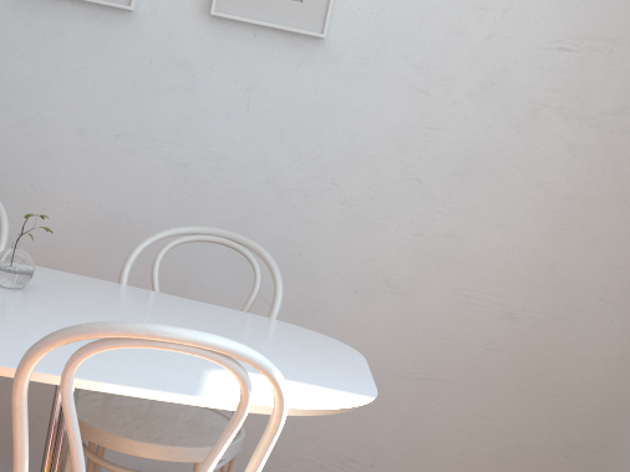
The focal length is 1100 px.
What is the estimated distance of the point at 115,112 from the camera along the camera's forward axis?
2.98 meters

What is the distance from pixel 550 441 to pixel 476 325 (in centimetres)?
40

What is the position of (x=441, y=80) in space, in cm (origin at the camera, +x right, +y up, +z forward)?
(34, 42, 300)

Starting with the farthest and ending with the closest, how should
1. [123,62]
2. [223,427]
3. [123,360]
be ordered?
[123,62] → [223,427] → [123,360]

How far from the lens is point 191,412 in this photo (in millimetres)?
2533

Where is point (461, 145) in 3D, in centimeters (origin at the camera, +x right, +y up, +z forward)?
(40, 25, 302)

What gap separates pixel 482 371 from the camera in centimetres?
310

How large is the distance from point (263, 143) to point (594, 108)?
90 cm

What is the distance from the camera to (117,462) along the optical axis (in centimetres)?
309

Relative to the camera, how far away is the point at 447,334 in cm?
308

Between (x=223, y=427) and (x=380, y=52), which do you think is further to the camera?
(x=380, y=52)

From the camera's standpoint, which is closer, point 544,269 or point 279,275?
point 279,275

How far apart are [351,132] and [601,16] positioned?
29.0 inches

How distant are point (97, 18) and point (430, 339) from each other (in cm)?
126

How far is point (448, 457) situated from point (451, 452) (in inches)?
0.6

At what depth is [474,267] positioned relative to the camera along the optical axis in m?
3.06

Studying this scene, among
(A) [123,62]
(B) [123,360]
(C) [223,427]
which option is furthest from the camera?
(A) [123,62]

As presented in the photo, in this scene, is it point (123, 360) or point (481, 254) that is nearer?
point (123, 360)

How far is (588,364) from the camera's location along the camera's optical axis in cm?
310

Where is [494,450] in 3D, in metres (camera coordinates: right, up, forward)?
(0.51, -0.61, 3.12)

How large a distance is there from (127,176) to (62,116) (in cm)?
24

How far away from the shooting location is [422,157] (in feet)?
9.92

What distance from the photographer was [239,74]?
9.78 feet
